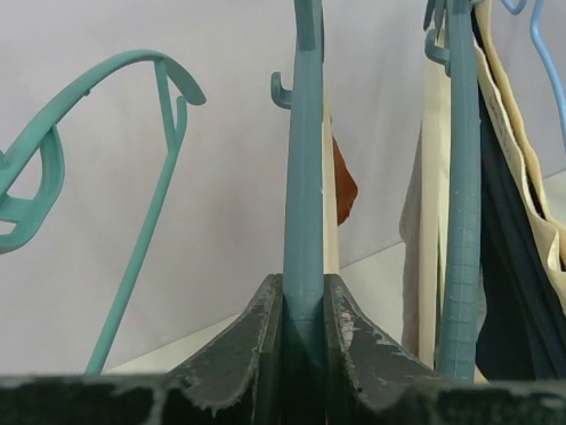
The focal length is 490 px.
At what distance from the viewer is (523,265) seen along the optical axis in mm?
212

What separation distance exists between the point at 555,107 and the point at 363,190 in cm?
32.8

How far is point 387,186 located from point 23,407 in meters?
0.655

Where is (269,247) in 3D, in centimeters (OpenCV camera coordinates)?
(-1.6, 4.6, 64.9)

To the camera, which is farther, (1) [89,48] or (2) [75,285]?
(2) [75,285]

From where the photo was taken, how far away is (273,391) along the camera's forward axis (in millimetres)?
89

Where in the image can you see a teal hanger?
(304, 176)

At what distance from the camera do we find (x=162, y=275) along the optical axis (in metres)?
0.605

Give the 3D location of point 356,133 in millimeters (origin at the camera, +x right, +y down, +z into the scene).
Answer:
(88, -94, 587)

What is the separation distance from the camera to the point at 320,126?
157 mm

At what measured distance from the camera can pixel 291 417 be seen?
0.108 meters

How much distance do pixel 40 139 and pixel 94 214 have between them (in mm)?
342

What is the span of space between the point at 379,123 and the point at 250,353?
1.762ft

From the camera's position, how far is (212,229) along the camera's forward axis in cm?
59.3

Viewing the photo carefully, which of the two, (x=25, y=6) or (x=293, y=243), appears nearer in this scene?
(x=293, y=243)

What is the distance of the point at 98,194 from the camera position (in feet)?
1.661

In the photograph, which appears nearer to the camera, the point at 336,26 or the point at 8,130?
the point at 8,130

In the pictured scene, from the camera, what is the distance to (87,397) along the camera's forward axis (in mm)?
34
